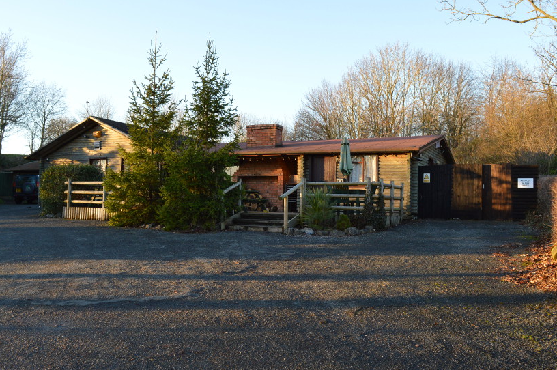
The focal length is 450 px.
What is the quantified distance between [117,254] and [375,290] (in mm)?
5250

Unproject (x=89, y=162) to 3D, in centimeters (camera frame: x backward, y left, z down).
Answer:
(-2350, 990, -120)

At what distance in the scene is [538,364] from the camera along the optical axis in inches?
149

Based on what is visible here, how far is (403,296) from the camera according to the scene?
5767 millimetres

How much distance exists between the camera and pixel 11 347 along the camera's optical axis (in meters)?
4.04

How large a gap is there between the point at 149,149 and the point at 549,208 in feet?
39.5

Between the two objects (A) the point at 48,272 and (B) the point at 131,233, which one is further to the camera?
(B) the point at 131,233

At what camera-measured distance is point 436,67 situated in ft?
118

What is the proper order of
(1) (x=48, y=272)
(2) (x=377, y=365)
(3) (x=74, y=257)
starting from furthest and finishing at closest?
(3) (x=74, y=257) → (1) (x=48, y=272) → (2) (x=377, y=365)

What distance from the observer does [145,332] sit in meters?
4.44

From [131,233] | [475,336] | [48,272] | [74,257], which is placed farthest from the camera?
[131,233]

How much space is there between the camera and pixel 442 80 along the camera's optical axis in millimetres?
35659

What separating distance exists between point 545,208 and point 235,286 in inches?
452

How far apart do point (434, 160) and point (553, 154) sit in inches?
263

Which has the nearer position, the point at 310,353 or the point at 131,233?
the point at 310,353

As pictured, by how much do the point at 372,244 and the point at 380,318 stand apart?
5233mm

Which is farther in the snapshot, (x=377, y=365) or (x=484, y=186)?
(x=484, y=186)

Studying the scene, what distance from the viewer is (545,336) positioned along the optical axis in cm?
441

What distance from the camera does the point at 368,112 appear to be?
35.7m

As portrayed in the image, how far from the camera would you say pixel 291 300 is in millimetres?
5639

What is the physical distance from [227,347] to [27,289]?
11.8 ft

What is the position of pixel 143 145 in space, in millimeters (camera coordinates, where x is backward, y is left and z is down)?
(-14495, 4343, -1266)

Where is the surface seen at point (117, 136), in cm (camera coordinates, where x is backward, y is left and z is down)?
(-2265, 813, -246)
